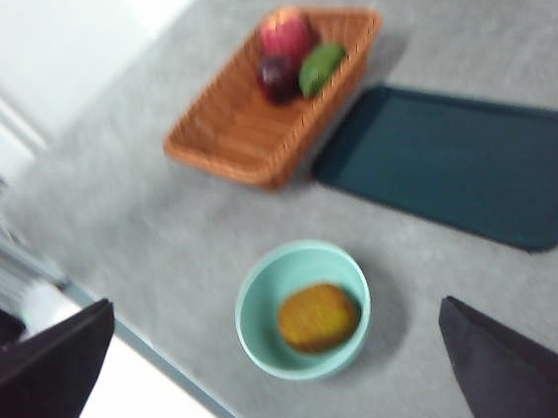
From the camera's viewpoint, the closer of the spot at pixel <183, 126> and the spot at pixel <62, 198> is the spot at pixel <183, 126>.
The spot at pixel <373, 385> has a depth from the camera of 38cm.
The real-world distance between the spot at pixel <164, 387> and the spot at pixel <556, 116> is approximately 48cm.
Between the spot at pixel <164, 387> and the spot at pixel <543, 373>, the greater distance from the camera belongs to the spot at pixel <164, 387>.
As the crow flies, the spot at pixel <373, 385> to the spot at pixel <543, 373> is 32cm.
Seen from the camera, the spot at pixel <397, 332> lies at a depth of 39cm.
Along the camera's viewing axis, the spot at pixel <556, 116> is 45cm out.
